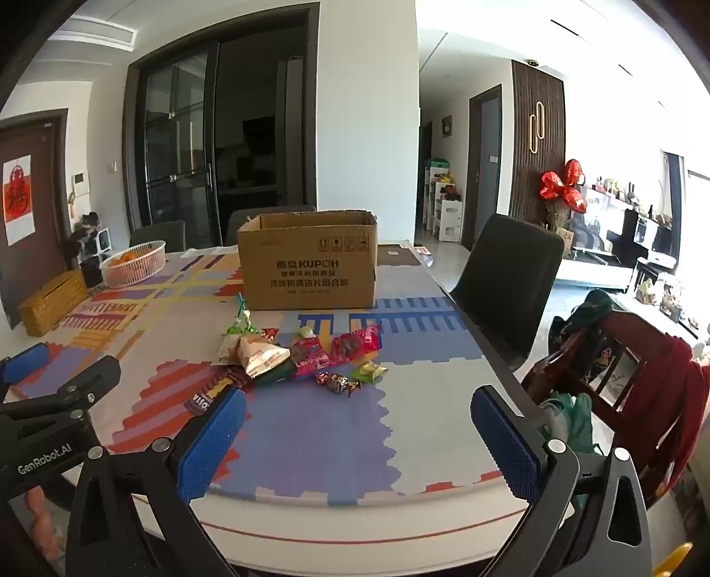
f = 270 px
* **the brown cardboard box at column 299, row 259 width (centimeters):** 22.8
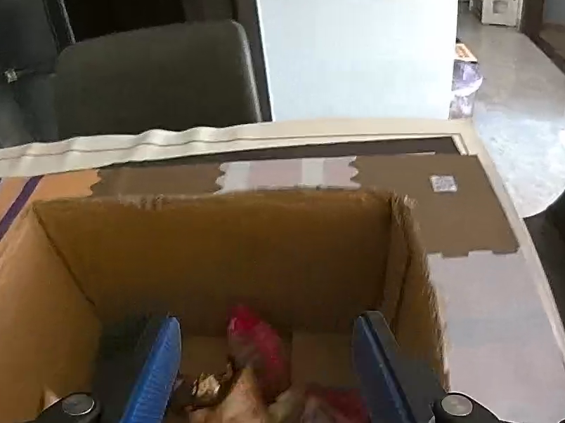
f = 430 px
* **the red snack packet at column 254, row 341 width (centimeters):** 3.4
